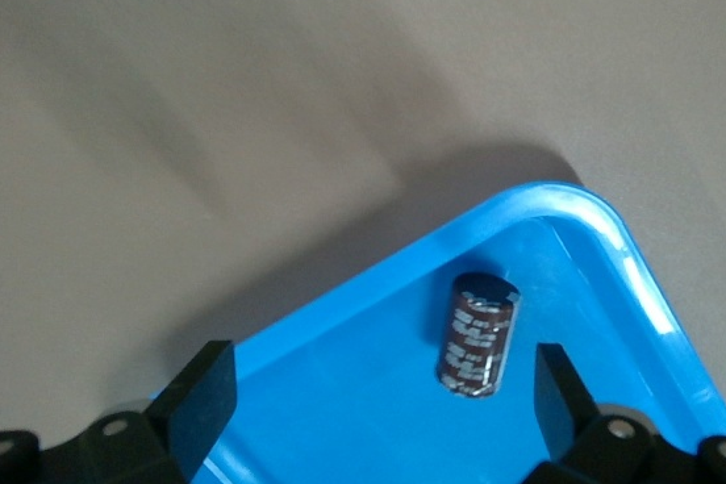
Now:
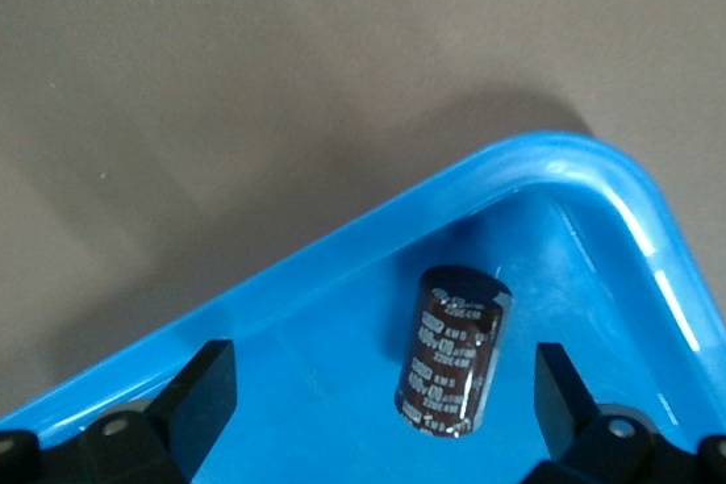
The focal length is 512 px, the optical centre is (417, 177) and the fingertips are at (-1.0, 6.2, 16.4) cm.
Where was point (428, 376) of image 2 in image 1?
[461, 355]
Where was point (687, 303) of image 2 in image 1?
[648, 300]
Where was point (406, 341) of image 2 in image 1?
[443, 328]
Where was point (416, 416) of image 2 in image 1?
[452, 383]
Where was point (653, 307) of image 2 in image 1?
[623, 301]
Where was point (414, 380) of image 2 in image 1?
[451, 358]
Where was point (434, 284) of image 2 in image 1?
[463, 289]
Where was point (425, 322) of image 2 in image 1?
[458, 316]
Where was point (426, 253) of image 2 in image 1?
[456, 264]
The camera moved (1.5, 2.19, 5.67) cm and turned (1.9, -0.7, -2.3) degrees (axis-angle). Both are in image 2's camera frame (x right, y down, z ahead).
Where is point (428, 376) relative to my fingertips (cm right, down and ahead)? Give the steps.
Match in image 1: (461, 355)
Lens distortion: small
With the camera's turn undone = (461, 355) rotated by (-1.9, 0.7, 2.3) degrees = (460, 376)
Disparity in x = 460 − 428 = 32 px
Pixels from centre = 460 − 417 = 43 px
Depth = (focal length × move right − pixels from centre × move ahead) / disparity = (512 × 1.5 − 43 × 5.67) / 32 = (768 − 243.81) / 32 = 524.19 / 32 = 16.4 cm
Right of the camera = (x − centre x) × depth / focal length = (428 − 417) × 16.4 / 512 = 0.4 cm
Down from the camera = (y − centre y) × depth / focal length = (376 − 177) × 16.4 / 512 = 6.4 cm
Offset = (right, down, depth) − fingertips = (0.4, 6.4, 16.4) − (-1.0, 6.2, 16.4) = (1.4, 0.2, 0.0) cm
Between the fingers? yes
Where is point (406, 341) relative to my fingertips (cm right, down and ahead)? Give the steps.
Match in image 1: (443, 328)
Lens distortion: small
With the camera's turn undone = (443, 328) rotated by (-1.9, 0.7, 2.3) degrees = (443, 348)
Disparity in x = 443 − 406 = 37 px
Pixels from centre = 443 − 417 = 26 px
Depth = (focal length × move right − pixels from centre × move ahead) / disparity = (512 × 1.5 − 26 × 5.67) / 37 = (768 − 147.42) / 37 = 620.58 / 37 = 16.8 cm
Right of the camera = (x − centre x) × depth / focal length = (406 − 417) × 16.8 / 512 = -0.4 cm
Down from the camera = (y − centre y) × depth / focal length = (341 − 177) × 16.8 / 512 = 5.4 cm
Offset = (right, down, depth) − fingertips = (-0.4, 5.4, 16.8) − (-1.0, 6.2, 16.4) = (0.6, -0.8, 0.4) cm
Between the fingers? yes
